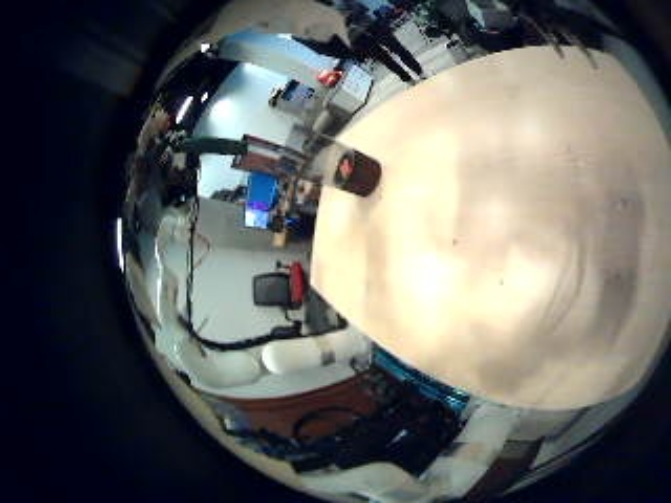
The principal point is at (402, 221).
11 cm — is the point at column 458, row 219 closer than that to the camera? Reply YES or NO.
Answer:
NO
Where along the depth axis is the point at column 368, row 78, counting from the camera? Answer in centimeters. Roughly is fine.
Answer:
219 cm.
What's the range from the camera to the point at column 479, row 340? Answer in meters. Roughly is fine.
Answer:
Around 0.19 m.
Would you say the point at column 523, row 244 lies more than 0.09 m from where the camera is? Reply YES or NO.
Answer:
YES
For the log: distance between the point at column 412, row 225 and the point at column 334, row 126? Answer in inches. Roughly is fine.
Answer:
131 in
